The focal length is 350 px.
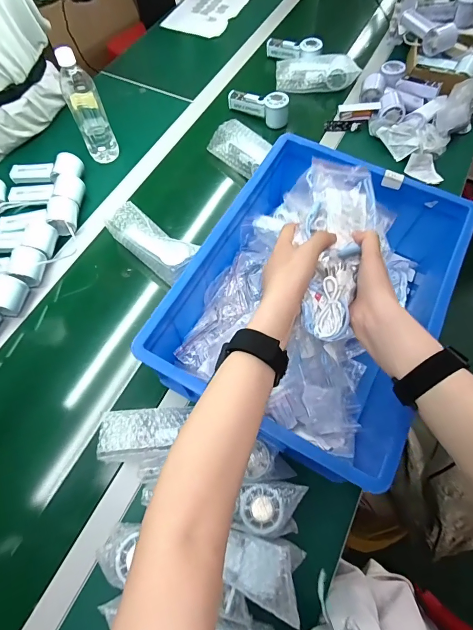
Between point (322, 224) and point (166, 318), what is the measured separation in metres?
0.234

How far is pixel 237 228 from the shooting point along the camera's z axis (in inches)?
22.21

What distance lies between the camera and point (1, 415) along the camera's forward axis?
677 millimetres

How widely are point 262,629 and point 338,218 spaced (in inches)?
20.02

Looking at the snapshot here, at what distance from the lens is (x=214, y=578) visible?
22.6 centimetres

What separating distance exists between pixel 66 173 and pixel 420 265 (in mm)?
735

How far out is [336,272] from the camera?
345 mm

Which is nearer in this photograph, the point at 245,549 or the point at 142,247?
the point at 245,549

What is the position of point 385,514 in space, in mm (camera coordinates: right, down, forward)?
(383, 513, 888)

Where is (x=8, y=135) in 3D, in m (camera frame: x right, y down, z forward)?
(-0.502, -0.396, 0.764)

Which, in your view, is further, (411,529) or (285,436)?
(411,529)

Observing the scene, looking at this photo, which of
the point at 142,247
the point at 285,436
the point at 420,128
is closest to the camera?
the point at 285,436

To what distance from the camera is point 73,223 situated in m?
0.692

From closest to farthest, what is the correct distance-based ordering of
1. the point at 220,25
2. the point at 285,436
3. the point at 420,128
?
the point at 285,436 → the point at 420,128 → the point at 220,25

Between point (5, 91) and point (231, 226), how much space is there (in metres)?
0.599

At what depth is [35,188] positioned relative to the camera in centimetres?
75.1

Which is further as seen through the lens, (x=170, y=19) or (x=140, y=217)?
(x=170, y=19)

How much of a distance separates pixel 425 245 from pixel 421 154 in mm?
281

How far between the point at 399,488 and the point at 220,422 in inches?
33.59

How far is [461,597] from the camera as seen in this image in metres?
0.930

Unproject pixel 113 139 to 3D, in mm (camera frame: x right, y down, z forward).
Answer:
(-273, -389, 769)

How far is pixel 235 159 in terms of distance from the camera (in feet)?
2.524

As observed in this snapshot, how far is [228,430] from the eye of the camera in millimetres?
274
